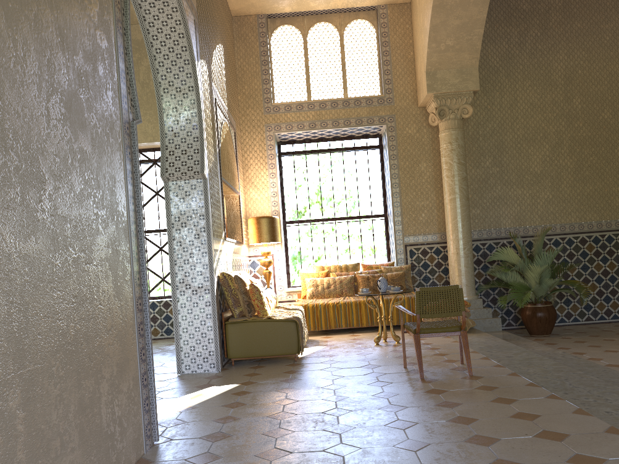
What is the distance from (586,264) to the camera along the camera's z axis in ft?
44.6

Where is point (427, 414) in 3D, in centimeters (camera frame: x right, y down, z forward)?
(120, 186, 548)

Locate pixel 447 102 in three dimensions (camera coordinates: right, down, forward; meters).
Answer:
(3.19, -2.98, 12.85)

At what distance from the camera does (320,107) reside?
13.9 m

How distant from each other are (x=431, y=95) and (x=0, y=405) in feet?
38.9

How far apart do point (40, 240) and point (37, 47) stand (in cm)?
126

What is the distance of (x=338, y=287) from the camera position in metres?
12.8

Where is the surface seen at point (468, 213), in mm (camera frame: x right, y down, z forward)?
(3737, -437, 12875)

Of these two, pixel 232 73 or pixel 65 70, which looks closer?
pixel 65 70

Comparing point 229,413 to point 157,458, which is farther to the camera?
point 229,413

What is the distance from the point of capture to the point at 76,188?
3953mm

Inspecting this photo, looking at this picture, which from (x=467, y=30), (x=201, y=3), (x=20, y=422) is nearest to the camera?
(x=20, y=422)

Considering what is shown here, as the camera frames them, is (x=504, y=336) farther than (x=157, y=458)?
Yes

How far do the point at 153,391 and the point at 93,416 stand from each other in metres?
1.32

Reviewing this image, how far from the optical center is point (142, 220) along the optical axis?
5.28 meters

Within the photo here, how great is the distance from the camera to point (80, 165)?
4.07 metres

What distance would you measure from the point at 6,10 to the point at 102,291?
2022 mm

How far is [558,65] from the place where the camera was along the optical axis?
13893mm

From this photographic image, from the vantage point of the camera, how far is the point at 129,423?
15.0ft

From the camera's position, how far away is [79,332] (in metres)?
3.79

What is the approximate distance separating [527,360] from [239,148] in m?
8.33

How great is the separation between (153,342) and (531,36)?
12.1 meters

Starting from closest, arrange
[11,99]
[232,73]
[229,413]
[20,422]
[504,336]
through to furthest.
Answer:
[20,422]
[11,99]
[229,413]
[504,336]
[232,73]
